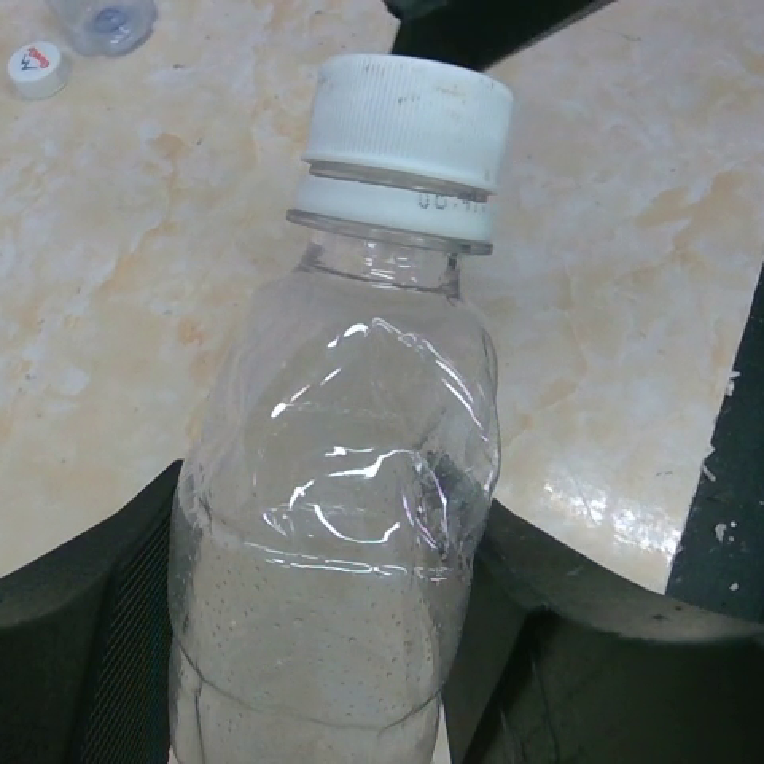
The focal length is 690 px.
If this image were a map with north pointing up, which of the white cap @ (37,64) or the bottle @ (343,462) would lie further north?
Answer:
The white cap
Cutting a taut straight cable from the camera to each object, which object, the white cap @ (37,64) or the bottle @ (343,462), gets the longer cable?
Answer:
The white cap
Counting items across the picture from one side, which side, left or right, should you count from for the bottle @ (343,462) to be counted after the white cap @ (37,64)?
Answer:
Left
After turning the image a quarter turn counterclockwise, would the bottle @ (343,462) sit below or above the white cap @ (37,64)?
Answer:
Above
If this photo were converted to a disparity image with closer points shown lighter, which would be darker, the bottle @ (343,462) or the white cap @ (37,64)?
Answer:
The white cap
